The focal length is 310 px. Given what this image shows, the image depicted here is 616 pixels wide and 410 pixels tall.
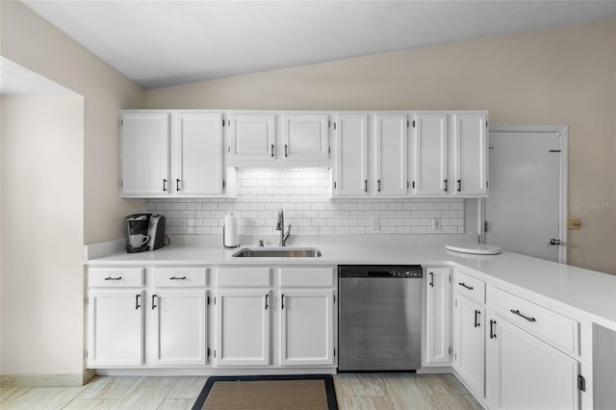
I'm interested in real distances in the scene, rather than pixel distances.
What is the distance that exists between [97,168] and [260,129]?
1.34 meters

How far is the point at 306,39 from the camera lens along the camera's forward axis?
259 cm

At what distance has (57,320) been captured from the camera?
2318 mm

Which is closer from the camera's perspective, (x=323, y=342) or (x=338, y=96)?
(x=323, y=342)

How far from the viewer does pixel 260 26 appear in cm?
228

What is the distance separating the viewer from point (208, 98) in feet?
10.1

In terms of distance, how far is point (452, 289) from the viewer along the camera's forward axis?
7.79 ft

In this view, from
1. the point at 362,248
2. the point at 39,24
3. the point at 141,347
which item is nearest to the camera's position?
the point at 39,24

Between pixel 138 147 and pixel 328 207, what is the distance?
72.2 inches

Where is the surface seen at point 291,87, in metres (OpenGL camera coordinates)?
(-0.17, 1.18, -3.08)

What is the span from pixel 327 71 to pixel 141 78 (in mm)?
1780

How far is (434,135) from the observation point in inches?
108

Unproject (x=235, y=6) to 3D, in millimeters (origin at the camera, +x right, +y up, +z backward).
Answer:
(-476, 1301, -2014)

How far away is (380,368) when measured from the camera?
2.37 m

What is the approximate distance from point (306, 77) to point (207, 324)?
2.43 meters

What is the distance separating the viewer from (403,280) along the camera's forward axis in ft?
7.74

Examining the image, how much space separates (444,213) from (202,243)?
7.99 feet

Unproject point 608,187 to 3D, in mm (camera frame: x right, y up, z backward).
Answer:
(3011, 178, -3080)

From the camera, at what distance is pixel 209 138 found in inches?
108

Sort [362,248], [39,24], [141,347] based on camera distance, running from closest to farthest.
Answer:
[39,24] < [141,347] < [362,248]

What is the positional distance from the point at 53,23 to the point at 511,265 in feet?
11.5

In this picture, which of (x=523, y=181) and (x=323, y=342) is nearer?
(x=323, y=342)
